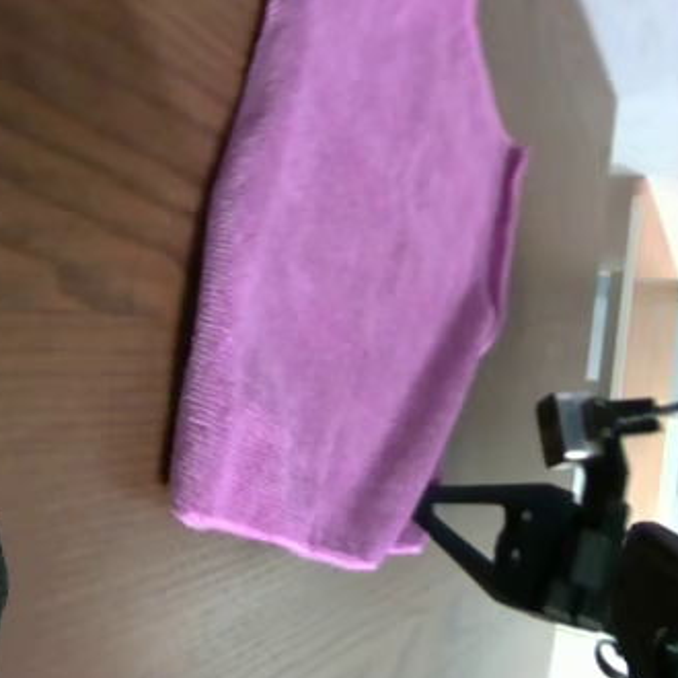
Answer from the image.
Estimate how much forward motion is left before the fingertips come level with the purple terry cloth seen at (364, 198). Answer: Approx. 22.9 cm.
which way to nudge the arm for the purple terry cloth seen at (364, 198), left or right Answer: Right, I think.
